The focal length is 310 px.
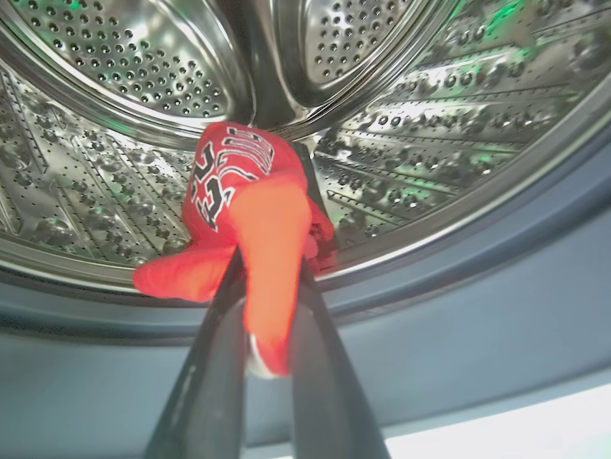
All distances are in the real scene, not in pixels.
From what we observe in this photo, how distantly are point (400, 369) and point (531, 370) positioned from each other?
0.055 m

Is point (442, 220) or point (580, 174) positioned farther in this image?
point (442, 220)

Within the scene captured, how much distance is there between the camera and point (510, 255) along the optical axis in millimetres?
170

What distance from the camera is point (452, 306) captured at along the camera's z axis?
17.6 cm

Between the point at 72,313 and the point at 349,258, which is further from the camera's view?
the point at 349,258

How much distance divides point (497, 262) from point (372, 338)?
0.253 feet

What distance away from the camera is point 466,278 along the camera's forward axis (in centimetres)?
17.9

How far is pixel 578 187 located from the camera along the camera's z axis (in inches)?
6.19

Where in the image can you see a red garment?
[245, 185]

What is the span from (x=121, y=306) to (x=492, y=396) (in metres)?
0.186

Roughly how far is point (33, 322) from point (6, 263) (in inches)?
1.23

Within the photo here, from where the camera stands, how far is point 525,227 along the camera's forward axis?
0.559 ft

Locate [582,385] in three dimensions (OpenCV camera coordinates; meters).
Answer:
(0.109, 0.061, 0.130)

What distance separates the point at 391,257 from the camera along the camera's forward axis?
0.213 m

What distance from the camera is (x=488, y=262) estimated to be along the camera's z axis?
17.5 centimetres

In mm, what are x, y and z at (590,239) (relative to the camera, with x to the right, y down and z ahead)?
(125, 4, 145)

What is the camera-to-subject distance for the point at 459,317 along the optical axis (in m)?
0.171

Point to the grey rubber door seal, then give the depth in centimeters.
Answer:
(443,306), 17.8 centimeters

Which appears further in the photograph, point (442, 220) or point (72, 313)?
point (442, 220)
